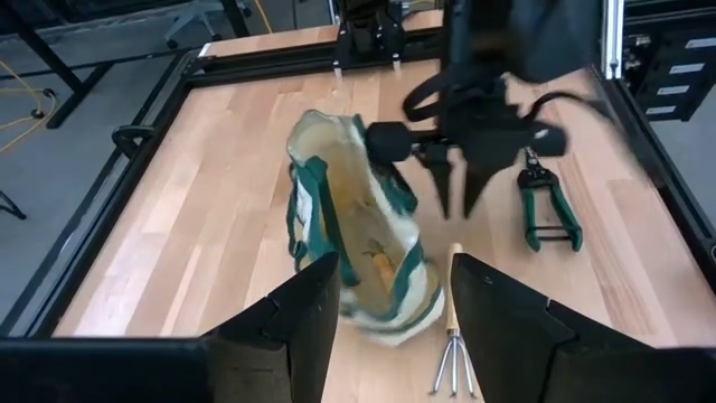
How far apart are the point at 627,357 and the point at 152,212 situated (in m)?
0.600

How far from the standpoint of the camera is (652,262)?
36.6 cm

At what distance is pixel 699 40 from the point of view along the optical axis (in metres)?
0.585

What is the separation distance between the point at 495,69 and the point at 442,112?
0.178 feet

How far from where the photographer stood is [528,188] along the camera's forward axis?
1.444 ft

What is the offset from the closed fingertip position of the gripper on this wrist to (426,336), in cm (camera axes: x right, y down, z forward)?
(5.6, 11.2, 25.1)

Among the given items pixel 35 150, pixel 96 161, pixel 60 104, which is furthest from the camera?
pixel 60 104

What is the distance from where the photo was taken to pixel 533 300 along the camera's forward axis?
0.074m

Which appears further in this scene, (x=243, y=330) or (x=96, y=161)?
(x=96, y=161)

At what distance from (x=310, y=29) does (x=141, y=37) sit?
2.999 metres

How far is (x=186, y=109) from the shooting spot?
0.689m

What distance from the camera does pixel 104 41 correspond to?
3070mm

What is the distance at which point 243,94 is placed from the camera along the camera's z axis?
27.07 inches

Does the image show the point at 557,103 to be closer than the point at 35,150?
Yes

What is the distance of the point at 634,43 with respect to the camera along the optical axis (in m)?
0.615

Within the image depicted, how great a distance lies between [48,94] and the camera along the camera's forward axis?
8.613 feet

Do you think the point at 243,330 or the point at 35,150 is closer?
the point at 243,330

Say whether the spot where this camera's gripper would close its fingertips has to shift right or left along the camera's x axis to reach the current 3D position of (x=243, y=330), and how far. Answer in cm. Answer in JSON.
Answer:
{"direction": "left", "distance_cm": 3.0}

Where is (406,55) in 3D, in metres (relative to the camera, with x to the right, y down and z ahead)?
(0.082, -0.267, 0.647)

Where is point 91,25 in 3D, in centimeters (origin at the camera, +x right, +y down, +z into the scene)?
(-250.7, -166.7, 332.6)

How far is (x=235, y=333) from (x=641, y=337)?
0.398m

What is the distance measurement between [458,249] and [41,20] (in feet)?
14.764

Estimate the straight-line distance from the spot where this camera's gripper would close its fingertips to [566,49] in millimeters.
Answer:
220

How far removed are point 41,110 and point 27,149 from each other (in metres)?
0.401

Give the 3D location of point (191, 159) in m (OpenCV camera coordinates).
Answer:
(-0.279, -0.075, 0.594)

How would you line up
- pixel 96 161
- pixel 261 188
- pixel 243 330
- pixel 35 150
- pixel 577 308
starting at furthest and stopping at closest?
pixel 35 150 > pixel 96 161 > pixel 261 188 > pixel 577 308 > pixel 243 330

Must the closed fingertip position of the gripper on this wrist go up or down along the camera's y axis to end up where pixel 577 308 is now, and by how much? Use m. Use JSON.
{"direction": "down", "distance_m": 0.082}
